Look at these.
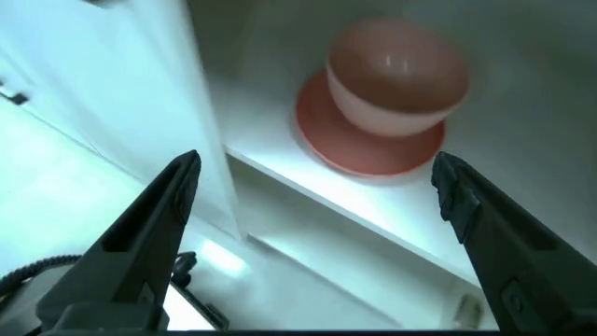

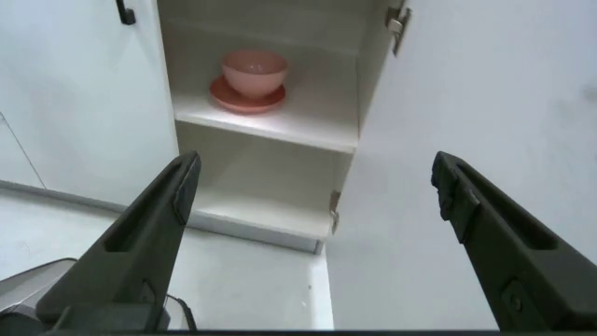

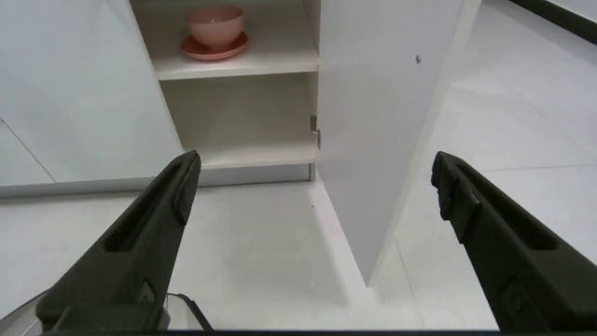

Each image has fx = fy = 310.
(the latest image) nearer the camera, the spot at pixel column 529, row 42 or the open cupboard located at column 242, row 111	The open cupboard located at column 242, row 111.
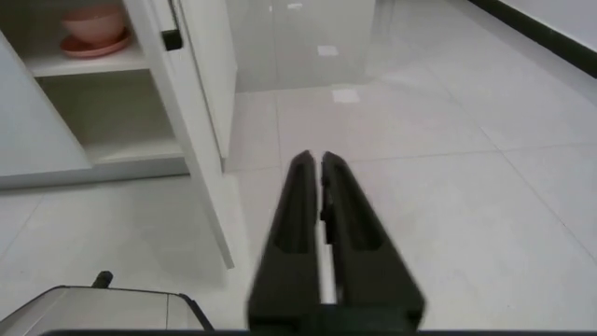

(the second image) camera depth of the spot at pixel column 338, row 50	0.897 meters.
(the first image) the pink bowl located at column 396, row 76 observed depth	0.320 meters.
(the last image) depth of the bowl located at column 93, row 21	0.704 meters.
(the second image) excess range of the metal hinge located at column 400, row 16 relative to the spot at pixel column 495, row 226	0.331 meters.
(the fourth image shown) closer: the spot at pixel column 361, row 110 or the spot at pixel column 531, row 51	The spot at pixel column 361, row 110.
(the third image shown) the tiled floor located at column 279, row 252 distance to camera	0.785 meters.
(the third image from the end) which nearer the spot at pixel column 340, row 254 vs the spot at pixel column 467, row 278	The spot at pixel column 467, row 278.
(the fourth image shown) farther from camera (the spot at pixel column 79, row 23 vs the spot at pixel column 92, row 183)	The spot at pixel column 92, row 183.
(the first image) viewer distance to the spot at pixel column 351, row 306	0.588 meters.
